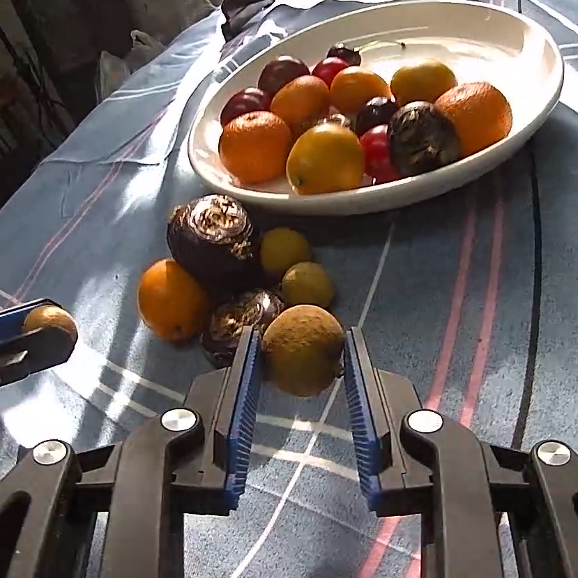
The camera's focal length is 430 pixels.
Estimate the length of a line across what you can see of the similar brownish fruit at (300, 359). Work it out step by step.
Actual span ≈ 2.8 cm
Edge pixels: (295, 395), (308, 305)
Span in pixels = √((308 − 295)² + (395 − 305)²) = 91 px
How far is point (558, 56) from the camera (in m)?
0.205
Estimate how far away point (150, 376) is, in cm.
19.6
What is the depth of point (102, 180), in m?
0.381
